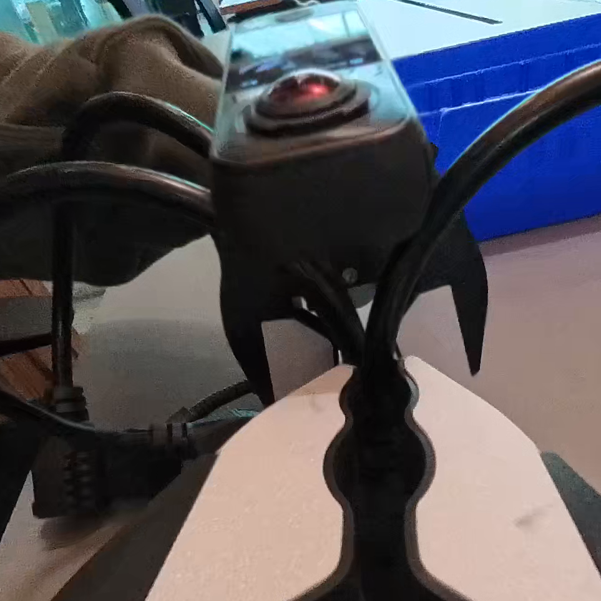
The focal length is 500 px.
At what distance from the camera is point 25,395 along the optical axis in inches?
35.41

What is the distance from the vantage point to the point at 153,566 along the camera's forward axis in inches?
2.77

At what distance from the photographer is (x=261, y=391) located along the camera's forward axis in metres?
0.20

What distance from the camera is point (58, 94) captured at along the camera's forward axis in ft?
0.80

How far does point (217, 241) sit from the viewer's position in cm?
19.0

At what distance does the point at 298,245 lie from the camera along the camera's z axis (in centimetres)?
10.8

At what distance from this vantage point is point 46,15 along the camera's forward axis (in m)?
5.63
